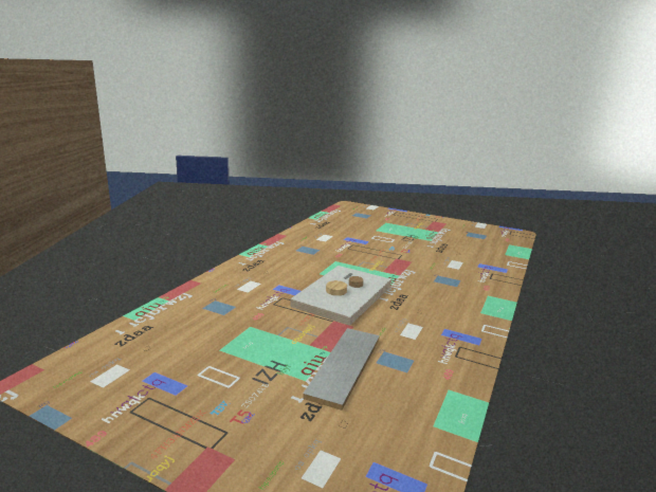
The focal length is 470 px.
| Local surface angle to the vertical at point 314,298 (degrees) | 89 |
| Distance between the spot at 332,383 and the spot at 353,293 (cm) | 15 |
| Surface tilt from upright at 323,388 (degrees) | 90 |
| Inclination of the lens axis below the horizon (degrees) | 21 |
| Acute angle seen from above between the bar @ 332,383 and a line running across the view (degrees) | 69 |
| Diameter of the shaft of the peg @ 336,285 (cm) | 2 |
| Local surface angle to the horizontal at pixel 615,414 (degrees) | 0 |
